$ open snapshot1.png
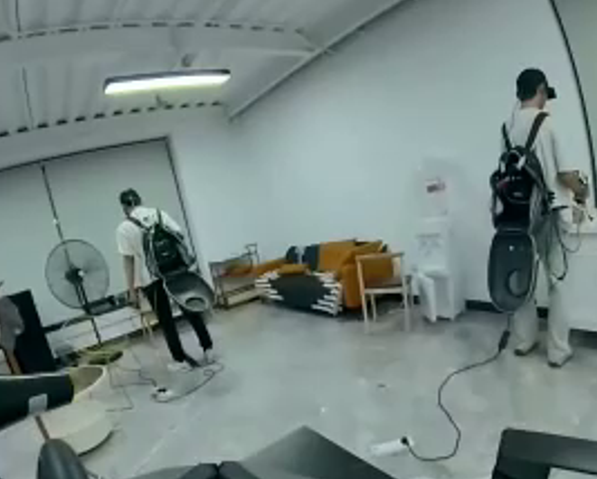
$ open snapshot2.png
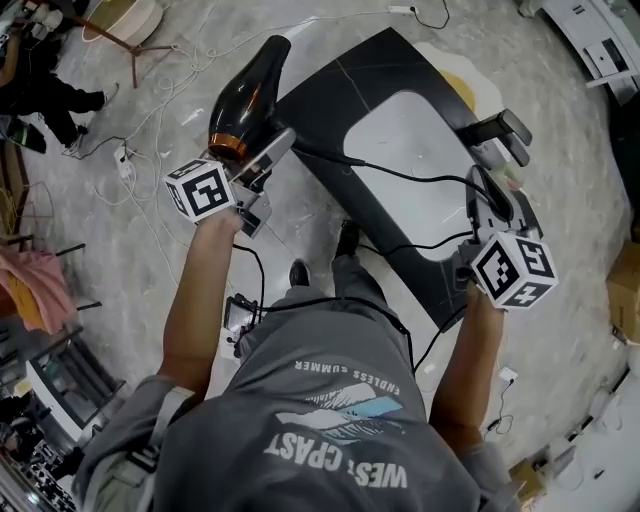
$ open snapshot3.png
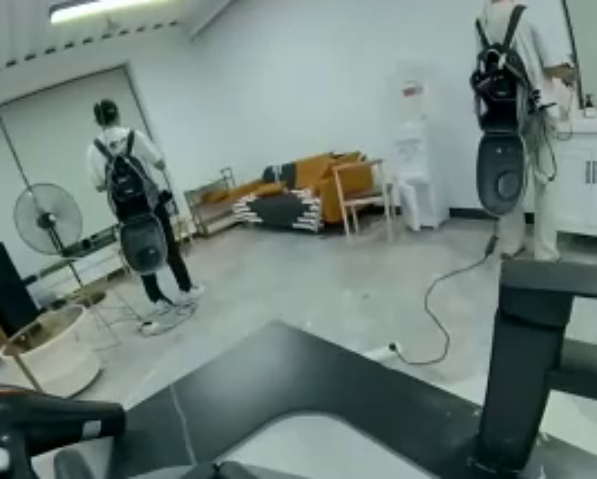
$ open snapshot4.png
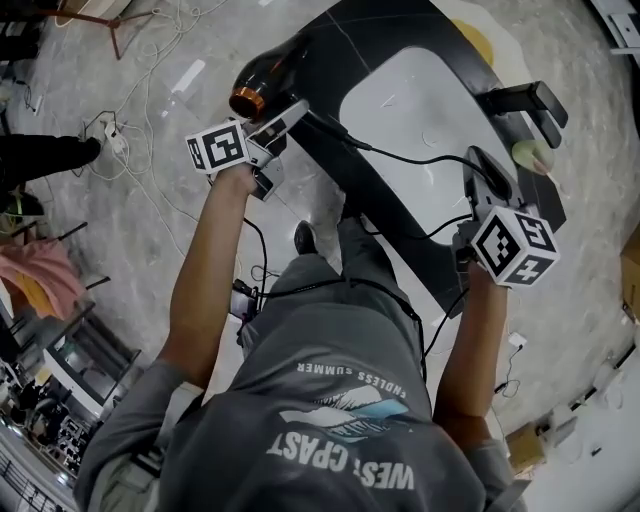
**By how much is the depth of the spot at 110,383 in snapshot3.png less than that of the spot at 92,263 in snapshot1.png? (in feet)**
5.1

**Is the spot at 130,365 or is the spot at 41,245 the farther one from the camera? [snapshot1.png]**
spot at 41,245

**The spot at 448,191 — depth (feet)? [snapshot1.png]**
9.3

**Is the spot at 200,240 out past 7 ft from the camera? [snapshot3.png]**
yes

